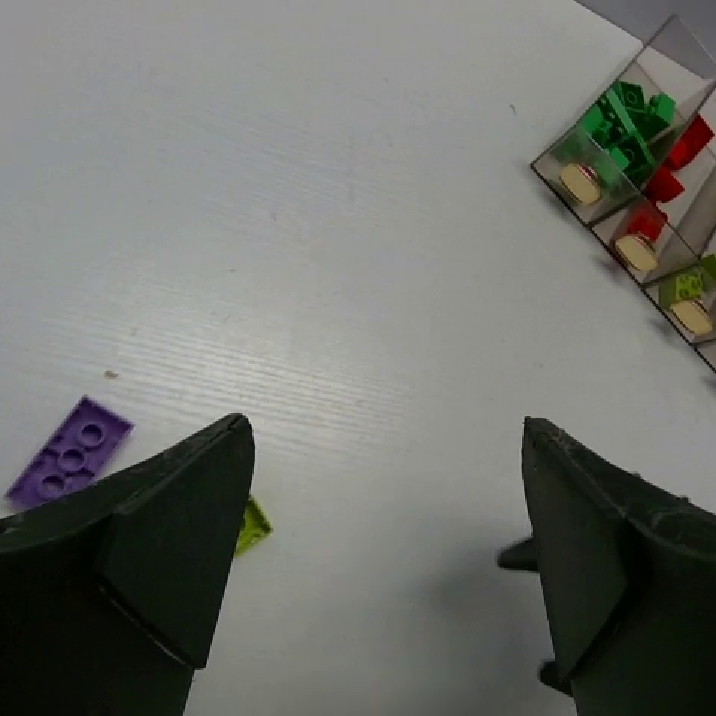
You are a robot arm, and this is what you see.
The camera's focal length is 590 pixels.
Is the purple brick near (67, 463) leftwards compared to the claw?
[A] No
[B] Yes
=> B
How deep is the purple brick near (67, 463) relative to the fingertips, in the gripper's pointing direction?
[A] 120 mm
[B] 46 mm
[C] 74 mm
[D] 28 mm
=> C
